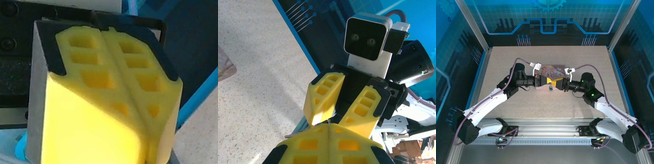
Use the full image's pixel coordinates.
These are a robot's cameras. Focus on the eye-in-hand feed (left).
the point at column 192, row 128 depth from viewpoint - 26.3 inches
the point at column 2, row 36 distance to camera - 5.9 inches
proximity winner the point at column 85, row 77 vs the point at column 195, row 12 - The point at column 85, row 77
the point at column 128, row 118 camera depth - 3.9 inches
real distance the point at column 85, row 77 to the point at column 167, row 114 - 1.2 inches
the point at column 181, row 135 camera range - 27.2 inches
